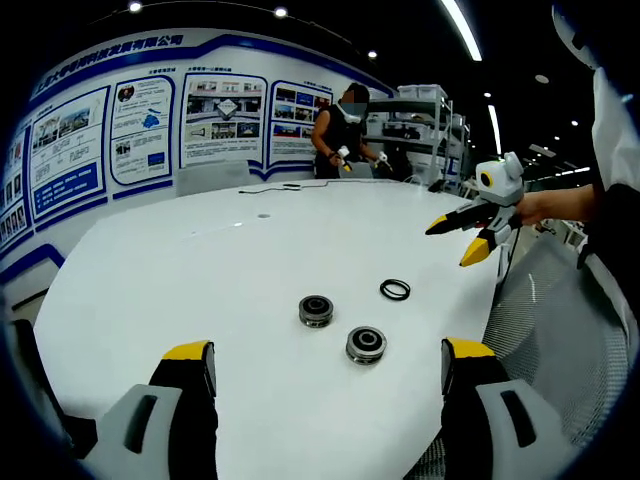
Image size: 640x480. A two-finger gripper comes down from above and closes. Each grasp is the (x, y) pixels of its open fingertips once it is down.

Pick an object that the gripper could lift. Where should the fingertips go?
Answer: [[290, 313], [340, 315]]

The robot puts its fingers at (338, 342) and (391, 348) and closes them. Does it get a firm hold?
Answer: Yes

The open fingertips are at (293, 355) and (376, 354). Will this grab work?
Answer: No

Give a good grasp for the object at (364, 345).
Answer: [[336, 340], [392, 354]]

